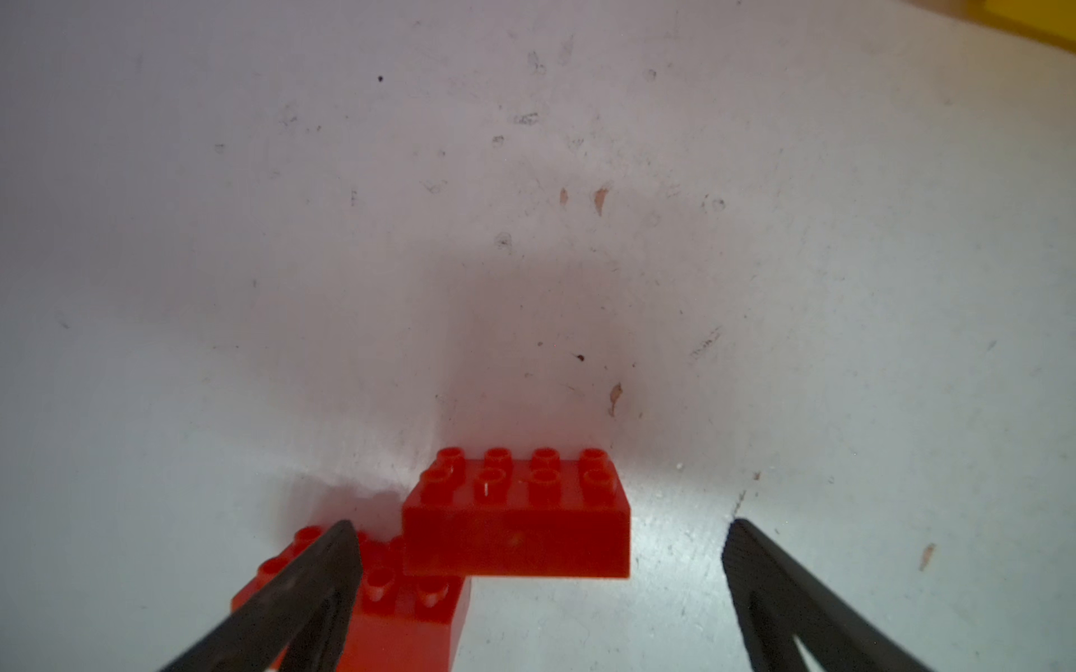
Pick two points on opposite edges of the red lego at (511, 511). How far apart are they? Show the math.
True span ≈ 6.2 cm
Endpoints: (403, 510), (630, 513)
Apparent span = sqrt((630 - 403)^2 + (513 - 510)^2) = 227 px
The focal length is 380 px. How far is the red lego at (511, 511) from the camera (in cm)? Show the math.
Depth = focal length * true span / apparent span = 380 * 6.2 / 227 = 10.4 cm
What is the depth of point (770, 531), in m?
0.13
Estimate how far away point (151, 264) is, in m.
0.13
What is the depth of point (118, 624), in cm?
14.1
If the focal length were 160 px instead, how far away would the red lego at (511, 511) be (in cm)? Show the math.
Depth = focal length * true span / apparent span = 160 * 6.2 / 227 = 4.4 cm
